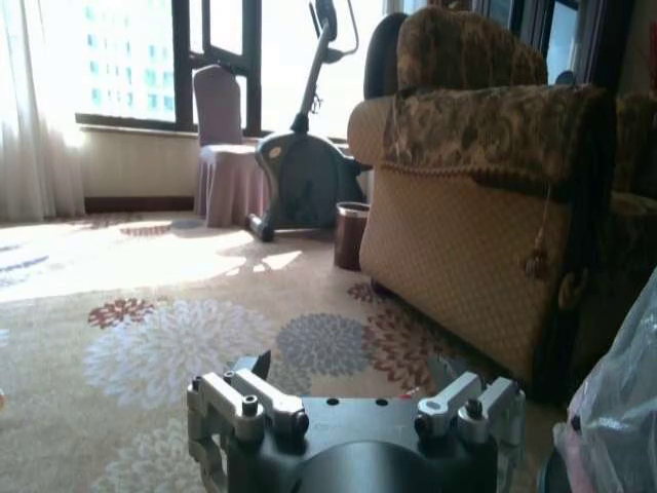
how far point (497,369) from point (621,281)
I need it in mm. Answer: approx. 406 mm
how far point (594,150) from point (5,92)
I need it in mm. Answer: approx. 2982 mm
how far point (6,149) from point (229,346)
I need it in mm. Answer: approx. 2090 mm
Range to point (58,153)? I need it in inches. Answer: approx. 88.3 in
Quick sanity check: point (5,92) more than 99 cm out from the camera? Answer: yep
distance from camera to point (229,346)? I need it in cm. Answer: approx. 110.0 cm
